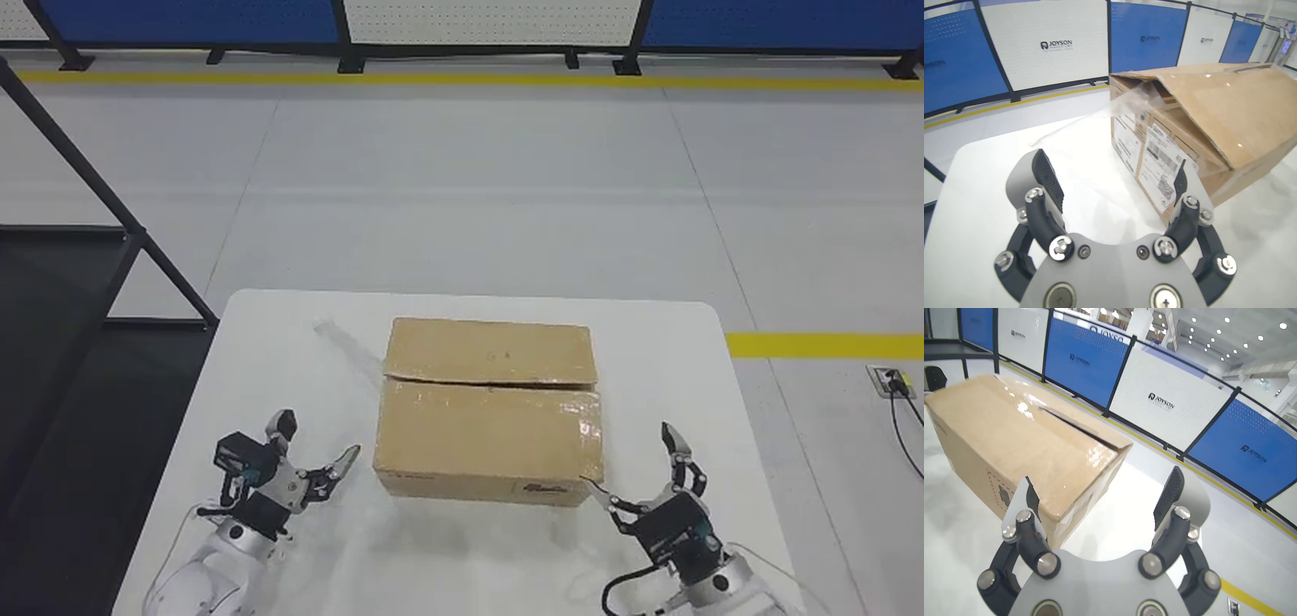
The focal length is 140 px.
1. What's the camera's distance to the spot at (1089, 349), in feet?
7.1 ft
2. So how far away from us is the spot at (1099, 407) in this picture, in feet?
8.4 ft
3. What depth would a depth sensor at the camera report for the spot at (1168, 443), in feet?
7.7 ft
4. What's the camera depth reading for the spot at (1138, 370), in feet?
6.8 ft
5. How much distance separates the camera from the spot at (1046, 323), in feet?
7.0 ft
6. Tell me the distance from the viewpoint to the spot at (1066, 355). Give it in feet.
7.7 ft
7. Length of the straight line joining the spot at (1168, 443) and the spot at (1089, 349), in feet?
6.6 ft
8. Can you measure the spot at (1158, 442) to the spot at (1099, 407), in feet?
4.0 ft
